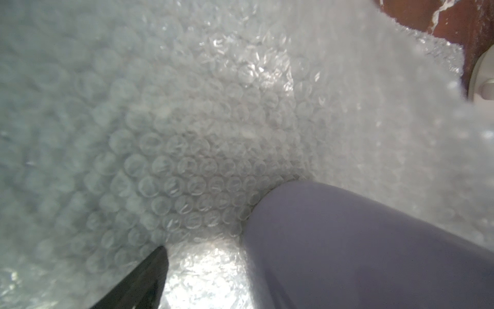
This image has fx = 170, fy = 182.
Q1. Robot, how far forward along the tool axis is the bubble wrap sheet at (170, 106) from your fingertips (centimeters)?
A1. 2.5

Q2. My camera shows the bubble wrap sheet at (170, 106); should I move up or down in this frame to point straight at it?
A2. up

Q3. How far does the bubble wrap sheet at (170, 106) sit to either side of the jaws (centimeters)? Count right as positive.
A3. -3.8

